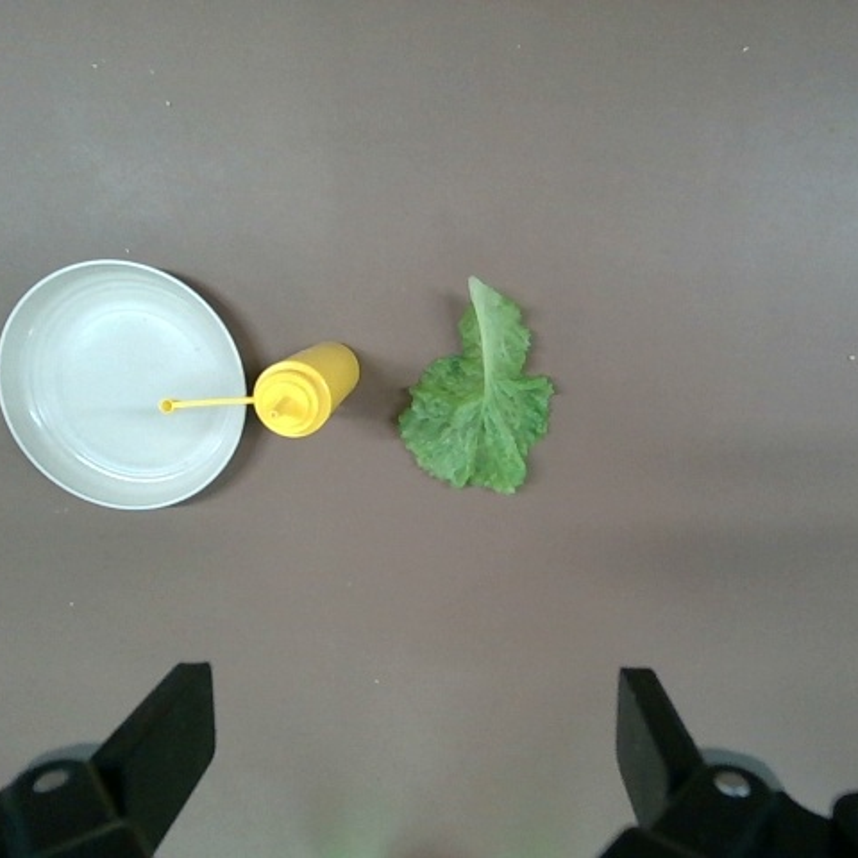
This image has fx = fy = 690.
Which way, up or down in the wrist camera picture, should the jaws move so they point straight at the green lettuce leaf? Use a full sentence. Seen from the hand camera, aiming at the green lettuce leaf calls for a shift up.
how far forward must the claw go to be level with the green lettuce leaf
Use a full sentence. Ignoring sideways offset, the green lettuce leaf is ahead of the fingertips along the gripper's pointing direction by 39.0cm.
Horizontal alignment with the green lettuce leaf requires moving which way, left or right? Use a full sentence. The green lettuce leaf lies to the gripper's right.
